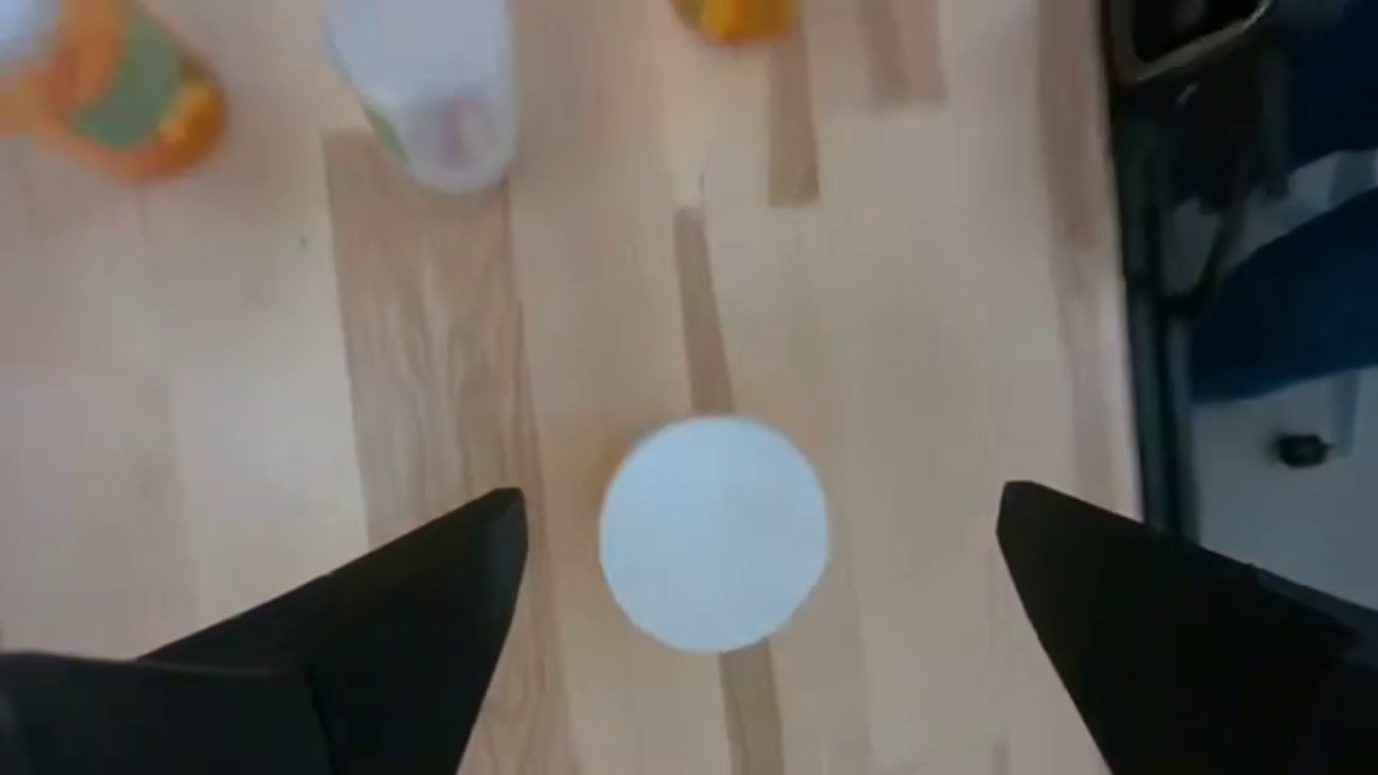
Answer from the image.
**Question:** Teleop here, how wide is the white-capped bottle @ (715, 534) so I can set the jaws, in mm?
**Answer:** 45 mm

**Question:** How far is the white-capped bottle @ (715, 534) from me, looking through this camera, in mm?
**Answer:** 133 mm

